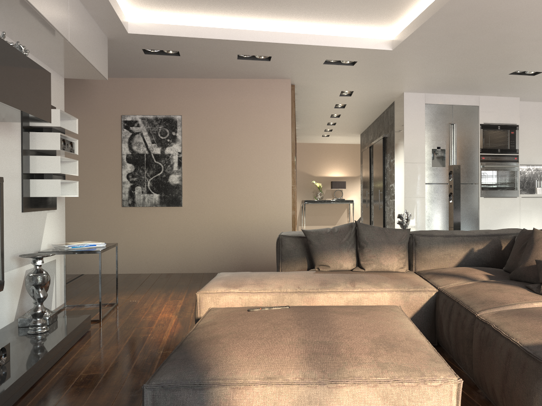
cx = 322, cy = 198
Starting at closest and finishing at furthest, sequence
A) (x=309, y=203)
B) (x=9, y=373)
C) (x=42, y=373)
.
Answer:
(x=9, y=373) → (x=42, y=373) → (x=309, y=203)

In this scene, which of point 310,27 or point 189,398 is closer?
point 189,398

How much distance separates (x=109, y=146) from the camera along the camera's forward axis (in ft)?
19.4

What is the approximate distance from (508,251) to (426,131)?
3490 millimetres

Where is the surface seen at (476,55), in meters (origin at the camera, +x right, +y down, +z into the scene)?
(1.66, -1.55, 5.02)

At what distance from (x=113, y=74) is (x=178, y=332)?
3.79m

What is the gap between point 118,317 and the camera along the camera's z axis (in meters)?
3.78

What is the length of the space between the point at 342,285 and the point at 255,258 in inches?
124

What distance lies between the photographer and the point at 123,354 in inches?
114

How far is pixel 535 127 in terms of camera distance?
7.55m

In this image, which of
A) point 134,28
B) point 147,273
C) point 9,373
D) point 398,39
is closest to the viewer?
point 9,373

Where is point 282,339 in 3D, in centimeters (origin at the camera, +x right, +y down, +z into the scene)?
(-15, 55, 180)

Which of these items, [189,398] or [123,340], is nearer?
[189,398]

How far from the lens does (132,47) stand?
4715 mm

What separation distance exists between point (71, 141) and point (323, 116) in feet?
17.8

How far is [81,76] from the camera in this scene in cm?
429

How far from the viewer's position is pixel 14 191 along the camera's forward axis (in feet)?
10.8

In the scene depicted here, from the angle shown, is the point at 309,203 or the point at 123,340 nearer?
the point at 123,340

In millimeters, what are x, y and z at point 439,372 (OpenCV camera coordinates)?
(395, 588, 1572)

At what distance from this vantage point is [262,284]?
10.1 ft

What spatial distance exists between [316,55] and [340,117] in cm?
402

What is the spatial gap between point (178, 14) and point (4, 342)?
307 centimetres

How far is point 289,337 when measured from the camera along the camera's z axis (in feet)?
5.97
